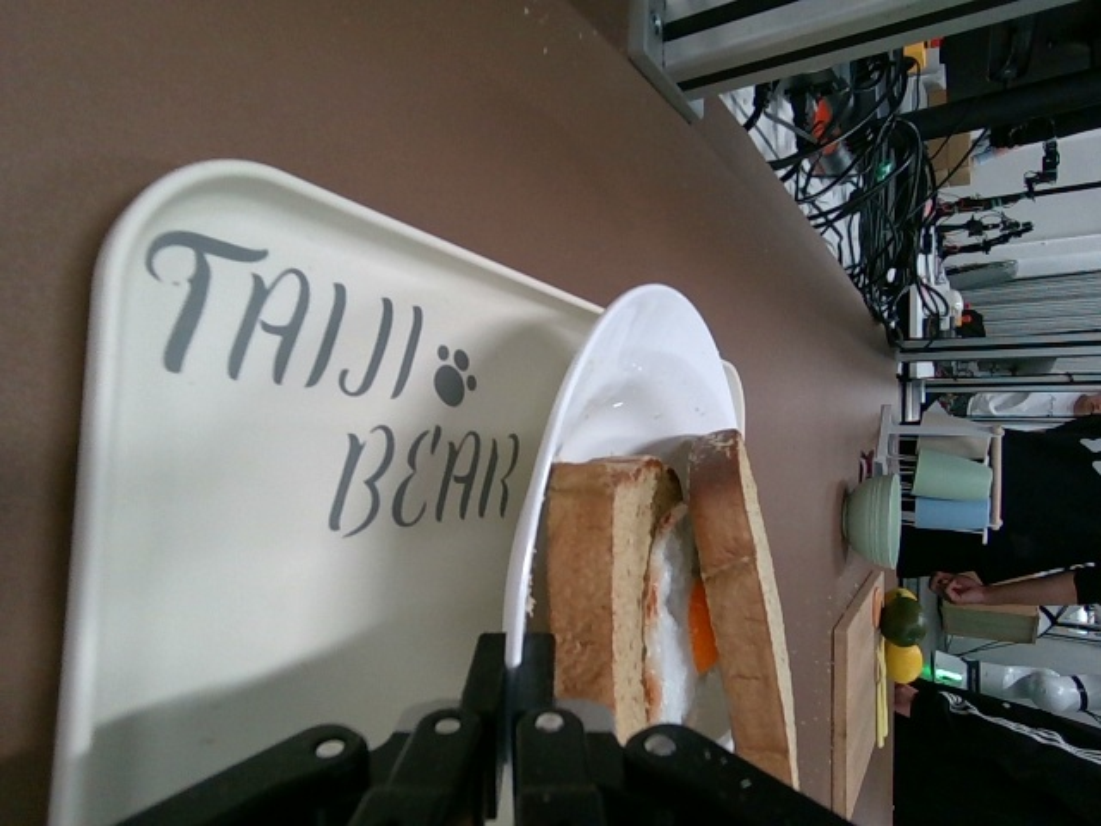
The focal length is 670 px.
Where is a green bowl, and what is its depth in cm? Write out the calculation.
Pixel: (873, 506)
Edges: (871, 477), (871, 560)
Size in the image = 560 - 477 = 83 px
True size ≈ 10.1 cm
Distance = focal length * true size / size in the image = 670 * 10.1 / 83 = 81.5 cm
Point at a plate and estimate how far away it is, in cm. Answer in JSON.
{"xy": [647, 386], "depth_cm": 25.7}
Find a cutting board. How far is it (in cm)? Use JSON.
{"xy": [854, 632], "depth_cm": 82.3}
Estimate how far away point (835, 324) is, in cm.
80.0
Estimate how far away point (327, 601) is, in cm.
17.6
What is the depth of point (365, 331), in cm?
18.6
